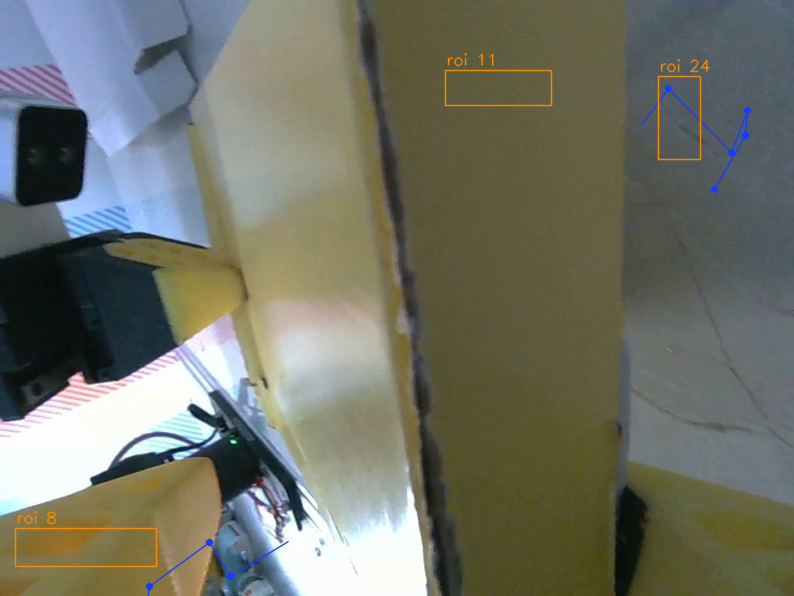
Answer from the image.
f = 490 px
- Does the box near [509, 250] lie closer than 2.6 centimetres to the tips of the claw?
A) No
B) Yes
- A
